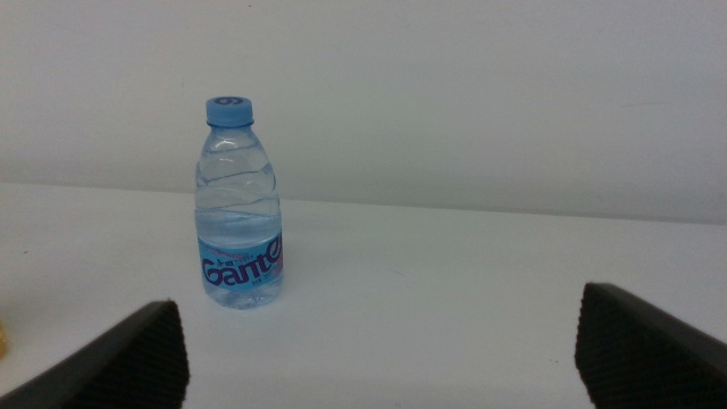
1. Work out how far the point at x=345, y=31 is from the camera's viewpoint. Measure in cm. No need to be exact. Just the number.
57
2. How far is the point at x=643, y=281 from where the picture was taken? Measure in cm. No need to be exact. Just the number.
49
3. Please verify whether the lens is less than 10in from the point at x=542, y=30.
no
